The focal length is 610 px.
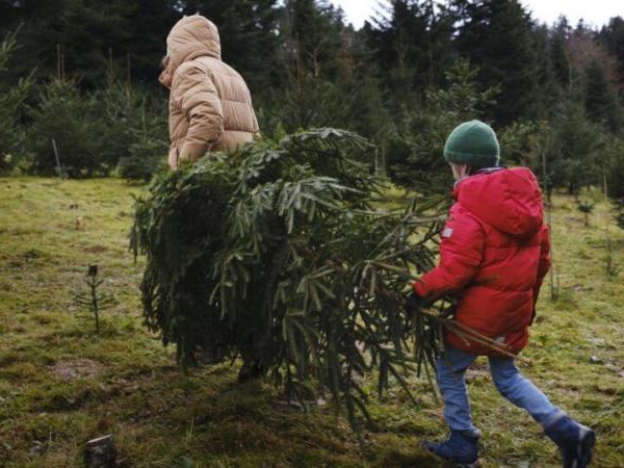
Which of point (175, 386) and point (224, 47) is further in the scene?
point (224, 47)

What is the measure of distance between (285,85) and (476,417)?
1147 cm

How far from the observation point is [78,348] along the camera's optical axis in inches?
182

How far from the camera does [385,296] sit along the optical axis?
2.96 m

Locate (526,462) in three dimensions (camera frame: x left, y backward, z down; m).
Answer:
(-1.22, -3.45, 1.29)

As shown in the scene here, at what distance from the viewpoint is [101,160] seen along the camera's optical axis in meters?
15.4

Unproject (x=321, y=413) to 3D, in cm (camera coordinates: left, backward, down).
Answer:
(-6, -386, 113)

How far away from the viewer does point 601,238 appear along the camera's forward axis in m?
11.9

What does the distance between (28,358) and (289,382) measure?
2159 mm

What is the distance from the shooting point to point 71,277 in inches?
266

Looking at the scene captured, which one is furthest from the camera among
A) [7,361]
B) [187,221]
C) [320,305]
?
[7,361]

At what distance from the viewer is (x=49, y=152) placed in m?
14.3

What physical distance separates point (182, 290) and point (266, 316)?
526 mm

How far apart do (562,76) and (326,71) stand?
30.0 m

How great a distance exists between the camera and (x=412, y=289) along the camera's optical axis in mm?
2952

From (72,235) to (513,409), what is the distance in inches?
268

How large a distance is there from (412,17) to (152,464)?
33.0m

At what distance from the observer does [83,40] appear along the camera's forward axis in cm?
2590

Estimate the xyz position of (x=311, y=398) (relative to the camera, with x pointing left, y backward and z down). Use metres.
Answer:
(0.00, -4.02, 1.08)

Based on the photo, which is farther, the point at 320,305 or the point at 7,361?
the point at 7,361

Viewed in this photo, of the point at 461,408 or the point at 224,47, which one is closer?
the point at 461,408

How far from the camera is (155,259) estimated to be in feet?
11.5

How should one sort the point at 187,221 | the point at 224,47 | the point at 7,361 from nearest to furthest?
the point at 187,221
the point at 7,361
the point at 224,47
